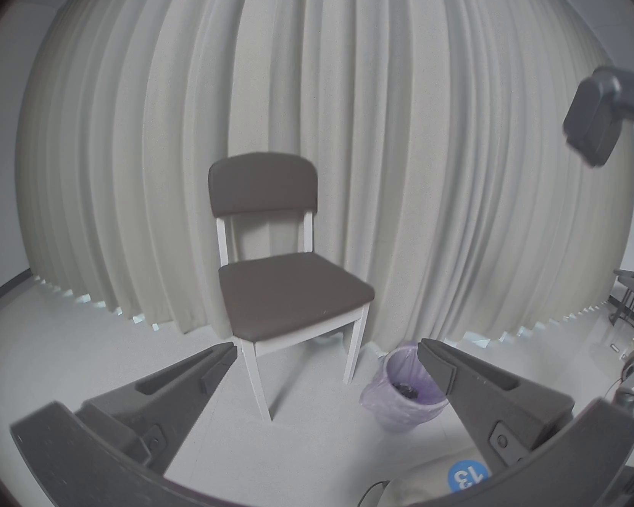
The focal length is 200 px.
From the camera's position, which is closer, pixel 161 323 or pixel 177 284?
pixel 177 284

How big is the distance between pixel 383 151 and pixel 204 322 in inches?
41.06

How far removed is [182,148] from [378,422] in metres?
1.18

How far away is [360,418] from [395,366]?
0.23m

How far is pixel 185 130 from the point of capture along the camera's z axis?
52.0cm

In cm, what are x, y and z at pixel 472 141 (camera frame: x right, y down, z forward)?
(50.3, -35.9, 47.5)

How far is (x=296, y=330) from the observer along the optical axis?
1.391 ft

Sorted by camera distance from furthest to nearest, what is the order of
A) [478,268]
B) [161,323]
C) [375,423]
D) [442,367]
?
[161,323], [478,268], [375,423], [442,367]

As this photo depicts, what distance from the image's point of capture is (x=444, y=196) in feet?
1.83

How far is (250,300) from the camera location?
0.46 m

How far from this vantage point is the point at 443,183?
21.06 inches

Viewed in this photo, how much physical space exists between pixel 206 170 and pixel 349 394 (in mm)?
943

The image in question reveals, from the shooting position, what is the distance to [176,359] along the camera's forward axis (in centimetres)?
68.6

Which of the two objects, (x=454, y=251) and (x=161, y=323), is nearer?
(x=454, y=251)

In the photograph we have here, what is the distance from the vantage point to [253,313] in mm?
418

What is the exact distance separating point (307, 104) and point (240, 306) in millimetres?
689

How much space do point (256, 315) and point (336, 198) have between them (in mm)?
455

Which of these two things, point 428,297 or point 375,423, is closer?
point 375,423

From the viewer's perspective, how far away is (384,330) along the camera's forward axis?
816 millimetres

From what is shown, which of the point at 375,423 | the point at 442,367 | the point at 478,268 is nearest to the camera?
the point at 442,367

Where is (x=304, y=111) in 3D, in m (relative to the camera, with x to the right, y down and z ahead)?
(-0.050, -0.515, 0.620)

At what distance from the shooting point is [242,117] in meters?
0.57

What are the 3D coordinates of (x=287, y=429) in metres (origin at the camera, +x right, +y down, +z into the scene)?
(-0.099, 0.569, 0.510)
